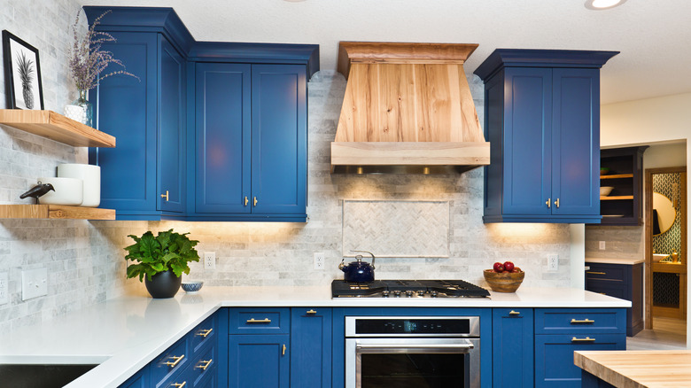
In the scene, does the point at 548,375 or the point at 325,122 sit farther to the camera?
the point at 325,122

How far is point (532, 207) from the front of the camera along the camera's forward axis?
305 cm

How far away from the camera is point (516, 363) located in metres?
2.76

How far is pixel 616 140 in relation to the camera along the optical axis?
4.34m

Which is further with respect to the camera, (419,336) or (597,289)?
(597,289)

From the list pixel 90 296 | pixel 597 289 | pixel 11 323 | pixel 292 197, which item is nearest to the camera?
pixel 11 323

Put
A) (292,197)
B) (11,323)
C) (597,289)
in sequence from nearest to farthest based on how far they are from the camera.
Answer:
(11,323) < (292,197) < (597,289)

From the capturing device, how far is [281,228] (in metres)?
3.30

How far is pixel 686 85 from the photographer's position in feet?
12.2

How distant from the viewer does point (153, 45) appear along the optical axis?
8.18ft

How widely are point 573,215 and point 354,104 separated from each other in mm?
1630

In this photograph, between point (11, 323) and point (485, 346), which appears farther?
point (485, 346)

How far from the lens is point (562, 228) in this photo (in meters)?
3.47

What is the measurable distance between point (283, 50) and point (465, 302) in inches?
76.0

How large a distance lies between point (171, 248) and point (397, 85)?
171 centimetres

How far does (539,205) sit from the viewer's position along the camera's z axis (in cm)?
306

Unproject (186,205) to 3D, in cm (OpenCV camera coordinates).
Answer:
(-101, 7, 293)

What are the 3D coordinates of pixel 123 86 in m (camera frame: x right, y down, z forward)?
(-1.19, -0.58, 2.47)

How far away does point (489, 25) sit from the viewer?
2607mm

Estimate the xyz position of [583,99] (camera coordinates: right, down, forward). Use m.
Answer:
(1.60, -0.63, 3.09)

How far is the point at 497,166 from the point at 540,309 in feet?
3.17

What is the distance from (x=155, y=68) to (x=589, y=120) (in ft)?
9.01

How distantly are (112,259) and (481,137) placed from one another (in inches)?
93.1
